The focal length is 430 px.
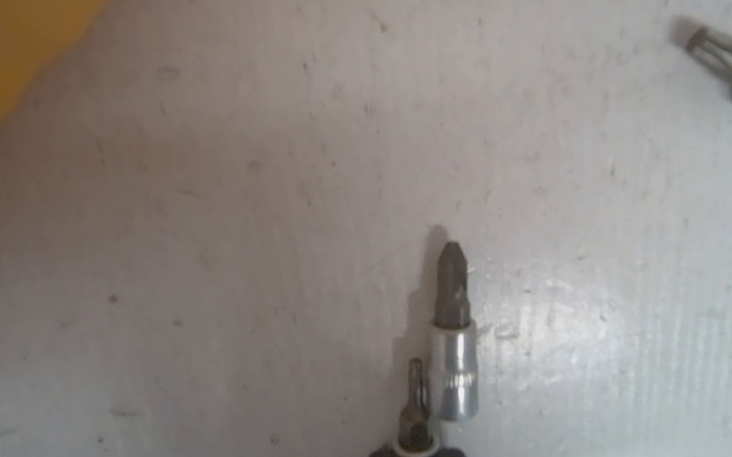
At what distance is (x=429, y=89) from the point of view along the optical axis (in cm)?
7.9

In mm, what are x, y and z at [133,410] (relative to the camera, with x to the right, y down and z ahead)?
(-47, 35, 91)

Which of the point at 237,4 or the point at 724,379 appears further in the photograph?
the point at 724,379

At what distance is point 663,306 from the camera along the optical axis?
0.305 feet

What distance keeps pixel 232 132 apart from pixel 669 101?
0.278 feet

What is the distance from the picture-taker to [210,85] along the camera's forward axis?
7.7 centimetres

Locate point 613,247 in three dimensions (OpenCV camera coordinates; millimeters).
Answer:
(52, 3, 89)

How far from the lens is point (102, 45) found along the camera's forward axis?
0.074 meters

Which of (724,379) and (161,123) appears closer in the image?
(161,123)

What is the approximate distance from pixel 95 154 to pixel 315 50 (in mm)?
44

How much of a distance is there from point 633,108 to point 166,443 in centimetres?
11.5

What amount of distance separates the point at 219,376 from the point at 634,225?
91 mm

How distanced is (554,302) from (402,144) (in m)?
0.045

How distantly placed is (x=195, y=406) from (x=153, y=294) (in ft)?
0.079

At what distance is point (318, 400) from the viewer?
9.4 centimetres

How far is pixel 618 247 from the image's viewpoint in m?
0.089

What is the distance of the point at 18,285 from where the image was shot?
0.274ft

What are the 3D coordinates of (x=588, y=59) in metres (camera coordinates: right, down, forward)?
(0.043, -0.030, 0.079)

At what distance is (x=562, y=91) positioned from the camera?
0.264ft

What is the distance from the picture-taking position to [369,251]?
0.283 feet
